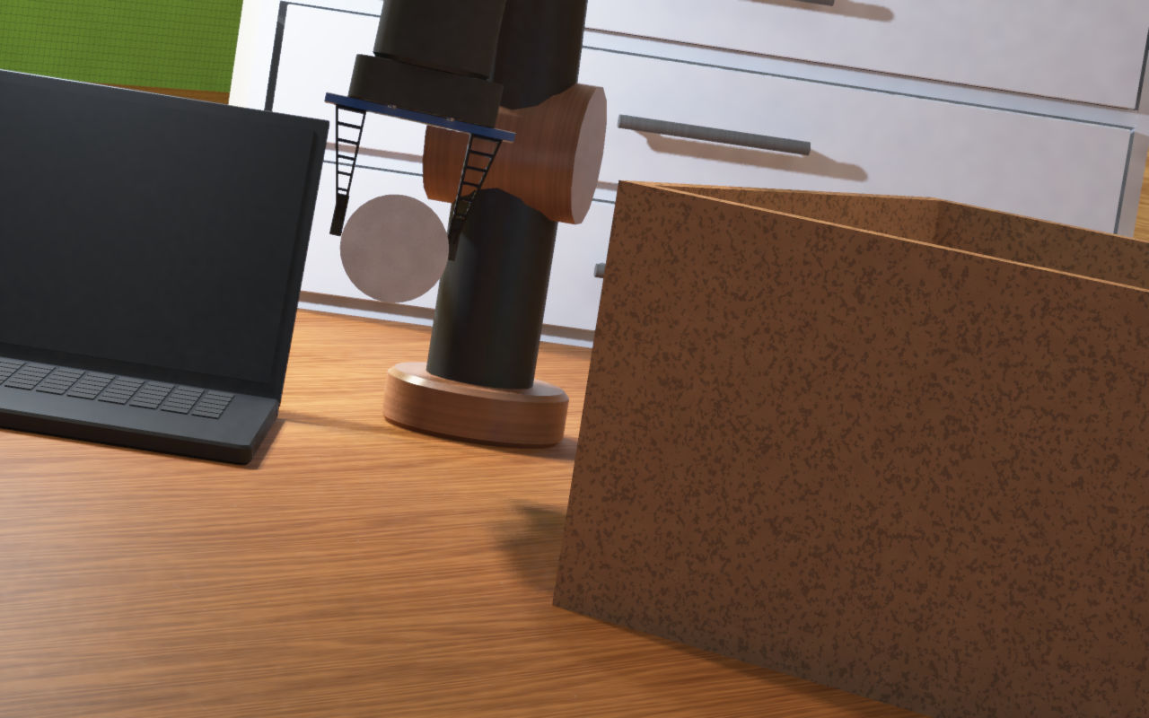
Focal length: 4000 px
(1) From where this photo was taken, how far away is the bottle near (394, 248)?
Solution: 7ft
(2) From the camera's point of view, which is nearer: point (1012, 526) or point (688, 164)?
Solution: point (1012, 526)
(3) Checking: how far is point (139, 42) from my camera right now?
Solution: 18ft
